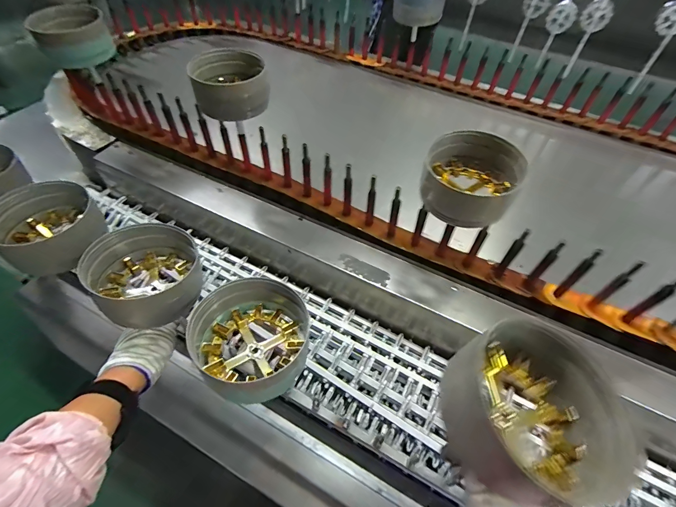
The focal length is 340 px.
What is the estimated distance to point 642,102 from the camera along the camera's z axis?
0.862 m

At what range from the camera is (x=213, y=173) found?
82.5 cm

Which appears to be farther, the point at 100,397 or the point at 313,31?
the point at 313,31

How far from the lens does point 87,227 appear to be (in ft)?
1.736

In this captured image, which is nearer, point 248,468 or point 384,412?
point 384,412

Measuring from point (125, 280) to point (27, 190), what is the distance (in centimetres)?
21.7

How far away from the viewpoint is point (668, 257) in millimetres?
1044

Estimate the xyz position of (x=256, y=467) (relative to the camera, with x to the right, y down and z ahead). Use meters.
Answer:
(-0.170, 0.448, 0.718)

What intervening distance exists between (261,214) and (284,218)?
0.198 feet

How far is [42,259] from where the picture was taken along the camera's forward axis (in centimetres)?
50.3

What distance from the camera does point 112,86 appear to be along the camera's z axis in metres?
0.805

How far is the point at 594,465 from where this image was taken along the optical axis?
277 mm

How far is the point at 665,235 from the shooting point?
1.033 m

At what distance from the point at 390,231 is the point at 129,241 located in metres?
0.448

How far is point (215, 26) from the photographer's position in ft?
4.238

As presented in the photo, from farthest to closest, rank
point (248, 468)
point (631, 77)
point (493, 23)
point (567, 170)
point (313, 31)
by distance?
point (493, 23) → point (313, 31) → point (567, 170) → point (631, 77) → point (248, 468)

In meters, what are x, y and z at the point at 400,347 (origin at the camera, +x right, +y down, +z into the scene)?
(0.124, 0.187, 0.684)

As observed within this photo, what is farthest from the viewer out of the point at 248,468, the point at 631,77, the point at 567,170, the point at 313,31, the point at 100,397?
the point at 313,31

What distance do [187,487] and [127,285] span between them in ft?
3.030

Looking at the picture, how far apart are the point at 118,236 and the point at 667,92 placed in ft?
3.971

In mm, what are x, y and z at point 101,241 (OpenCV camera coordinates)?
(-319, -16, 463)

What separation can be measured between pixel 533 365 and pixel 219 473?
3.717 feet

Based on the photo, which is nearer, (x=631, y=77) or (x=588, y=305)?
(x=588, y=305)
